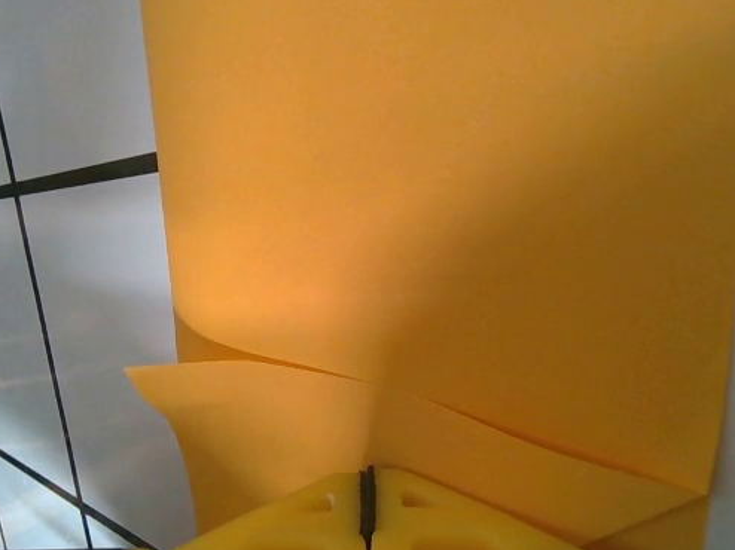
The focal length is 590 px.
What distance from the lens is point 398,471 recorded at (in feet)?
0.288

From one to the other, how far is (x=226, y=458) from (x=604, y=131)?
0.094m

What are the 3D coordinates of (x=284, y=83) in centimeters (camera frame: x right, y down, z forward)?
(-1.3, -2.9, 9.0)

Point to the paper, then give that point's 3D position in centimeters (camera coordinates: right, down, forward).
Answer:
(475,193), at (1.3, -1.0, 7.3)

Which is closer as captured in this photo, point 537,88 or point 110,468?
point 537,88

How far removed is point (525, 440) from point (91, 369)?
0.126 m

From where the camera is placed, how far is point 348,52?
0.081 metres

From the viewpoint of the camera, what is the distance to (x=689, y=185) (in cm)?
5.8

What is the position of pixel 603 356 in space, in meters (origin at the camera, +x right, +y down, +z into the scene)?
(0.027, 0.009, 0.066)

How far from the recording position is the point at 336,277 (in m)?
0.090

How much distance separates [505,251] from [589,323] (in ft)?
0.042

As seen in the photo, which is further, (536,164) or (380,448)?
(380,448)

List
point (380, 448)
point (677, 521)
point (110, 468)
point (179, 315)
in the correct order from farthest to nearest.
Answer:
point (110, 468), point (179, 315), point (380, 448), point (677, 521)

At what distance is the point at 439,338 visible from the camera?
8.0cm

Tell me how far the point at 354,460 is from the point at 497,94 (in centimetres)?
6.0

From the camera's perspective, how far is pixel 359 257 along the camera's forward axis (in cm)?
8.7

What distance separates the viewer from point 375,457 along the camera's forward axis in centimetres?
9.2

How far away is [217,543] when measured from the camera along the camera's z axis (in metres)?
0.068
